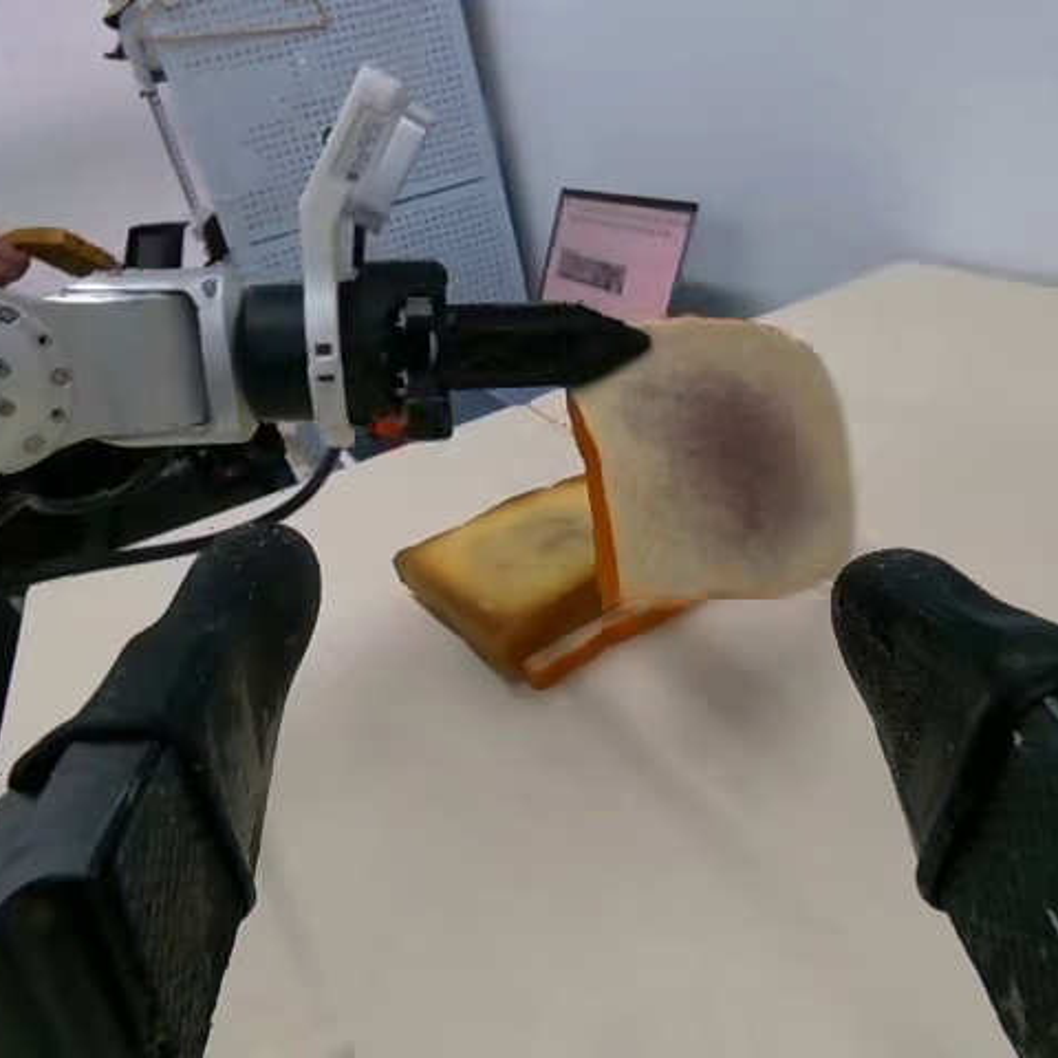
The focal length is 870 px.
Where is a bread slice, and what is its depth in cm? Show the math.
Pixel: (713, 441)
Edge pixels: (691, 321), (737, 595)
Apparent span = sqrt((737 - 691)**2 + (595 - 321)**2) = 278 px
True span ~ 10.8 cm
Distance from the camera = focal length * true span / apparent span = 870 * 10.8 / 278 = 33.8 cm
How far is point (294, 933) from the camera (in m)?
0.31
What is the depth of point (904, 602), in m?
0.09
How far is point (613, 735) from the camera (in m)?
0.36
